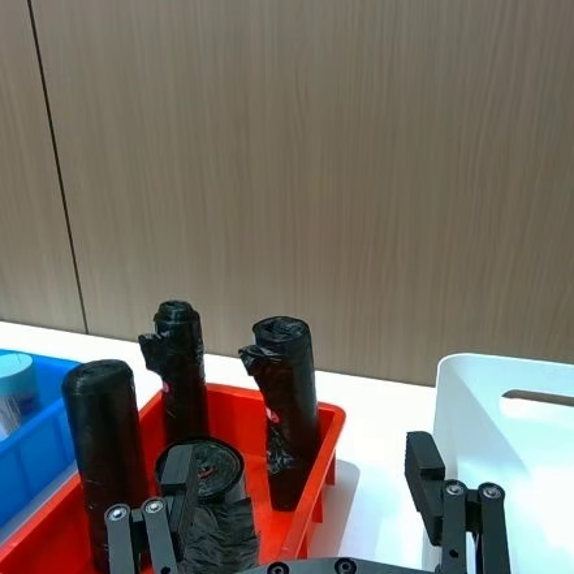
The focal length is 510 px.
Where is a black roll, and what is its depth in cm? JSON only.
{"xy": [99, 391], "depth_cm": 32.6}
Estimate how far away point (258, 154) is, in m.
0.594
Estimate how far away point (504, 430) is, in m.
0.465
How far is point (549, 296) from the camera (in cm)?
55.3
